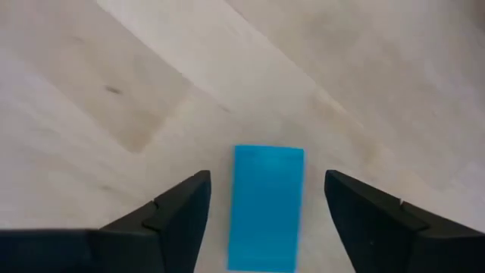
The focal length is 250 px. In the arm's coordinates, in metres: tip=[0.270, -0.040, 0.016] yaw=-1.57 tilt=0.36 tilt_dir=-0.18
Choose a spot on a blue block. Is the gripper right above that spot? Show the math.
Blue block: pixel (268, 166)
Going straight down, the gripper lands at: (259, 171)
Offset right in the picture ≈ 0.005 m
Offset up in the picture ≈ 0.003 m
Picture right, in the arm's axes = (cos(yaw), sin(yaw)) = (cos(-1.57), sin(-1.57)) = (0.001, -1.000)
Picture up, in the arm's axes = (-sin(yaw), cos(yaw)) = (1.000, 0.001)
Move = offset right · picture right + offset up · picture up = 0.005 · (0.001, -1.000) + 0.003 · (1.000, 0.001) = (0.003, -0.005) m
New position = tip + move = (0.270, -0.040) + (0.003, -0.005) = (0.273, -0.045) m
Length of the move = √(0.003² + (-0.005)²) = 0.006 m
Lined up (within 0.02 m)? 0.006 < 0.02, so yes
